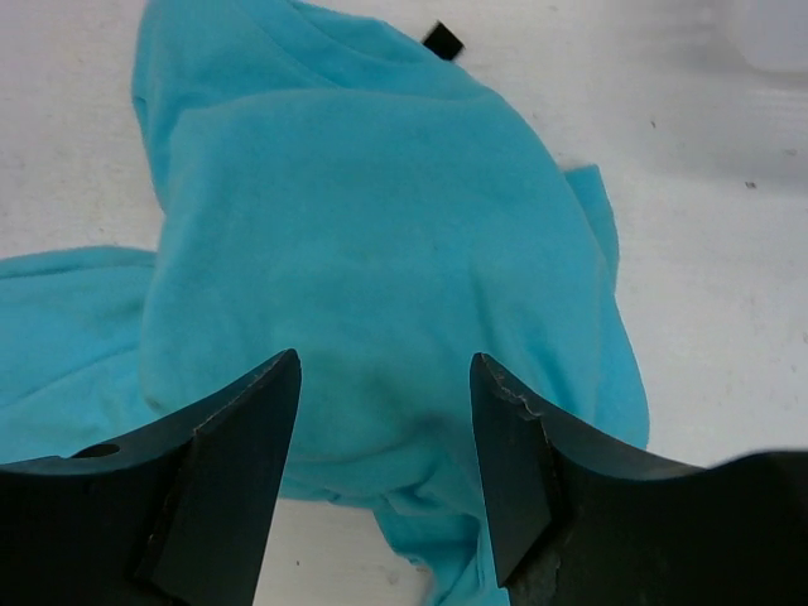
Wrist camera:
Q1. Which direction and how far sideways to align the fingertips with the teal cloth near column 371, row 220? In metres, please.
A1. left: 0.007 m

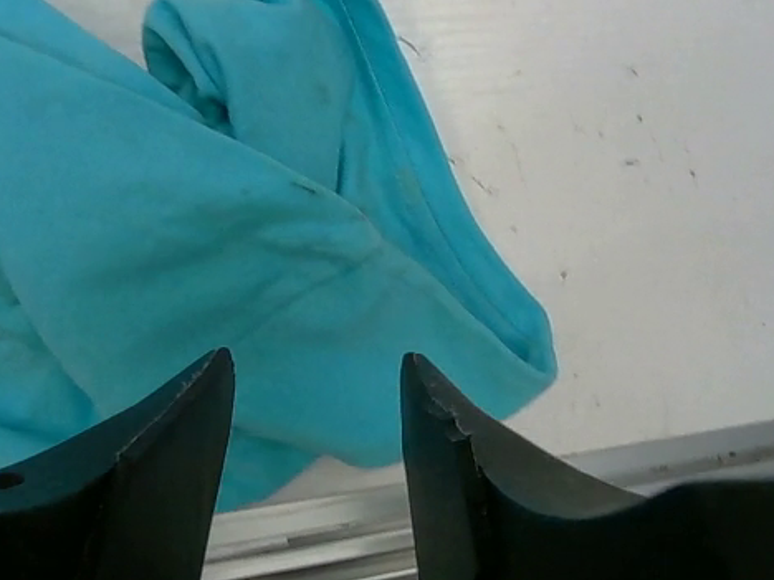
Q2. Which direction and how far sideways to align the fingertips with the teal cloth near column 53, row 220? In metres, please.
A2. left: 0.084 m

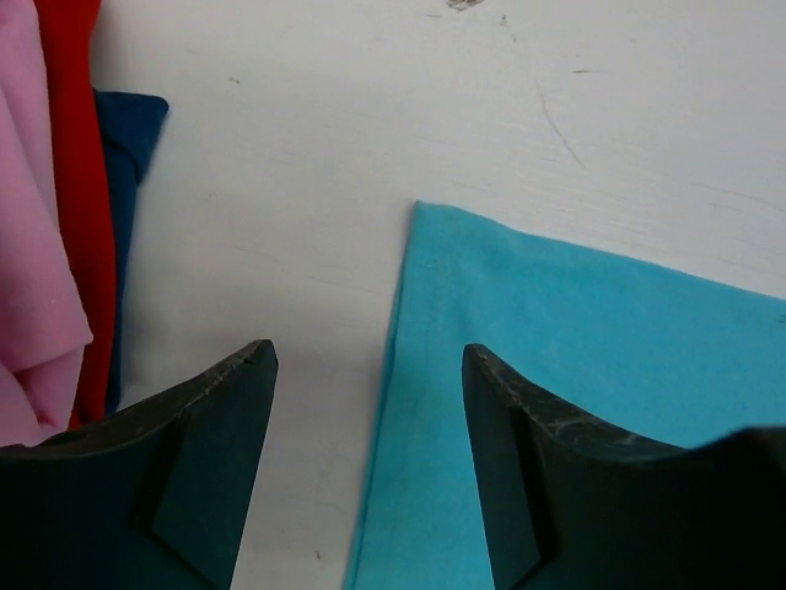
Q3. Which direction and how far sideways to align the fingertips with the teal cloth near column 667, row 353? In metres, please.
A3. right: 0.128 m

